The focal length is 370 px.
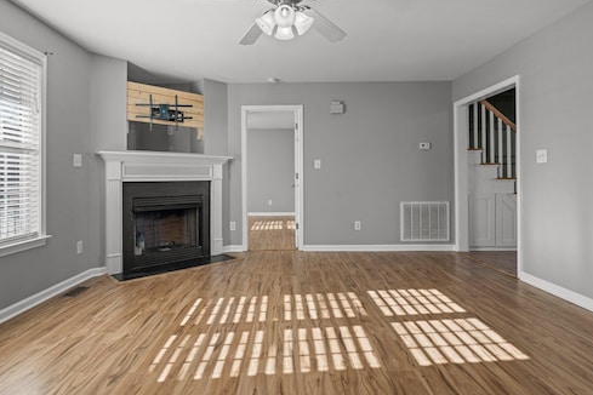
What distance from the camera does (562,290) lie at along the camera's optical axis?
3.24 meters

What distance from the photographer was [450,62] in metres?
4.26

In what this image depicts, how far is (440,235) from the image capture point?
521 cm

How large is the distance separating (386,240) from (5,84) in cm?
451

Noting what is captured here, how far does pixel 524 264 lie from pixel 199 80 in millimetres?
4313

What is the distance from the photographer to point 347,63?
167 inches

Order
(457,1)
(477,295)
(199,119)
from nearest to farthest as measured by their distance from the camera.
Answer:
(457,1), (477,295), (199,119)

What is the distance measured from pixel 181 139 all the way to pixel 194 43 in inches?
69.6

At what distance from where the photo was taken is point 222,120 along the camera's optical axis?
494 centimetres

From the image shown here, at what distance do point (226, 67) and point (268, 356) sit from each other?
334 cm

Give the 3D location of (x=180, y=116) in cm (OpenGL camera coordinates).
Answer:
(-149, 103, -457)

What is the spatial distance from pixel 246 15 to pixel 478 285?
319 centimetres

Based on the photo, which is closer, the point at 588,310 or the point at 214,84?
the point at 588,310

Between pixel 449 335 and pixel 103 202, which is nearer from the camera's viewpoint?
pixel 449 335

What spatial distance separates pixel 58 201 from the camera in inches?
126

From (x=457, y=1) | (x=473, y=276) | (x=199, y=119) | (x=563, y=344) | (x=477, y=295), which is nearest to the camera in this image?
(x=563, y=344)

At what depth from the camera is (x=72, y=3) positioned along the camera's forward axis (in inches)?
103

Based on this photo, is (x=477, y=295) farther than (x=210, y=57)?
No

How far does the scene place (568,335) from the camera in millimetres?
2471

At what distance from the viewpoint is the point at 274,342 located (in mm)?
2296

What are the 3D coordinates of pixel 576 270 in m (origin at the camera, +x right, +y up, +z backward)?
(2.24, -0.58, -3.09)

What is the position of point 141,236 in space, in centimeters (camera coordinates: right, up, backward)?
(-181, -45, -424)

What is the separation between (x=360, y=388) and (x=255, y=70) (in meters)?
3.69
